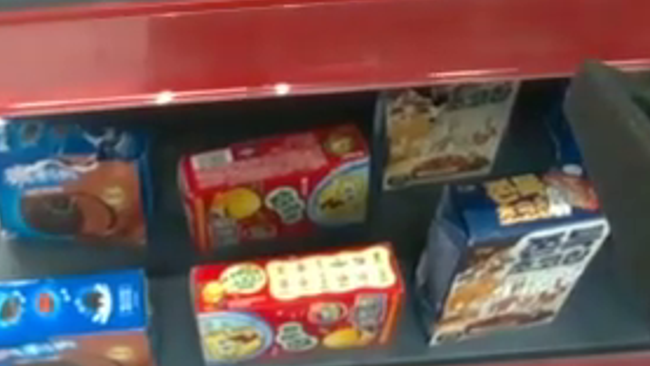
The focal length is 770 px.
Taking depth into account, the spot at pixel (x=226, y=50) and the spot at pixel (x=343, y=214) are 37 cm apart.
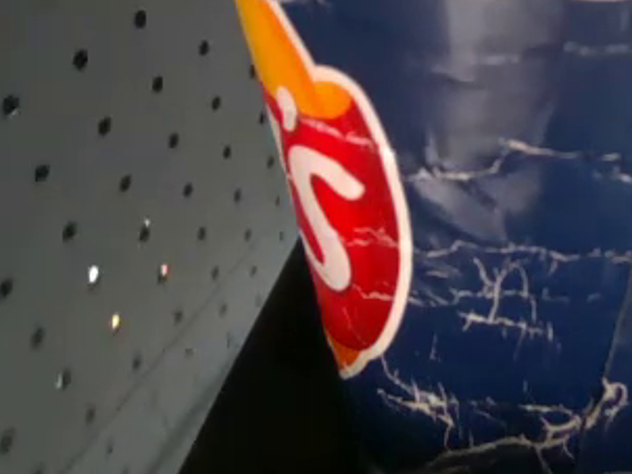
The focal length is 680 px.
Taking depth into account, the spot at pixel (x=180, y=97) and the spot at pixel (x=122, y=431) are 14 cm apart.
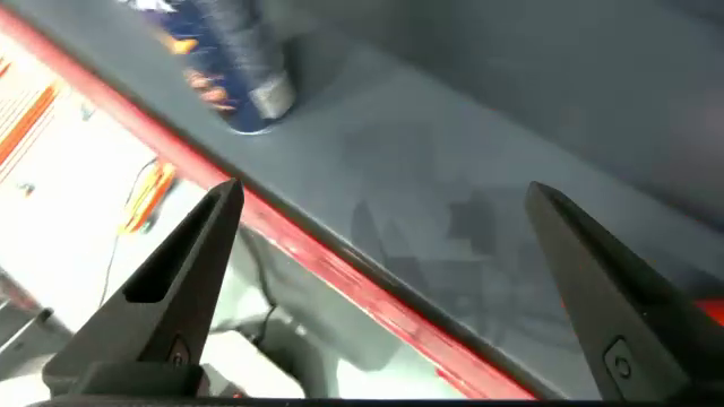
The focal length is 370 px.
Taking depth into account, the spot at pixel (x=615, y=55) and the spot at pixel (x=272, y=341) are 93 cm apart.
